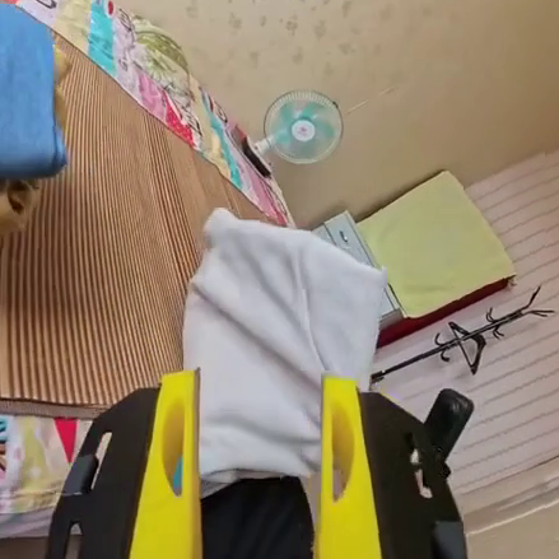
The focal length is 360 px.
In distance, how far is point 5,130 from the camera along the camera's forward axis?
24.9 centimetres

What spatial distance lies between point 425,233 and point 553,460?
2580mm

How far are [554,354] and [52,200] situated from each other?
397.4 centimetres

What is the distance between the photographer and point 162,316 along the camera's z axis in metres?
0.689

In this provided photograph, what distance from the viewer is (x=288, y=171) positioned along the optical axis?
322.1 cm

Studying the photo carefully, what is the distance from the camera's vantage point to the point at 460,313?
347.1cm

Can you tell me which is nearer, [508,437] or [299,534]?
[299,534]

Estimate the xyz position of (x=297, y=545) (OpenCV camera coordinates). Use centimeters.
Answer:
(4.7, 59.7, 66.7)

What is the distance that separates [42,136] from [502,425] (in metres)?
3.896

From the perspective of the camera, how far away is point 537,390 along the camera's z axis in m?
2.898

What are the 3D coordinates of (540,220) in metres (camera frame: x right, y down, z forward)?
(2.785, -0.806, 3.393)

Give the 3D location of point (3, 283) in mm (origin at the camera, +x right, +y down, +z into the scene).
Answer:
(-371, -19, 409)

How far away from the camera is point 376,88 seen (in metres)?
2.713

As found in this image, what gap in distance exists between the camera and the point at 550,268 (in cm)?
319.8

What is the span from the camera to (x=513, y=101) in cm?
299.0

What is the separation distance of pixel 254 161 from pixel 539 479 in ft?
12.034

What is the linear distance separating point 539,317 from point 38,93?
4.009m

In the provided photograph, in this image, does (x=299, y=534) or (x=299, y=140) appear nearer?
(x=299, y=534)

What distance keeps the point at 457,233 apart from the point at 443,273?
0.439 metres

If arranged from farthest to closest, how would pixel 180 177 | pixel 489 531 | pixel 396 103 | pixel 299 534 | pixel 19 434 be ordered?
pixel 396 103, pixel 489 531, pixel 180 177, pixel 299 534, pixel 19 434

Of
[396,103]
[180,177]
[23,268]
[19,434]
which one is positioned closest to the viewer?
[19,434]

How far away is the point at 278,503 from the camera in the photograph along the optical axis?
75.5 centimetres

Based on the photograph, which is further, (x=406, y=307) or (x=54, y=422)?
(x=406, y=307)
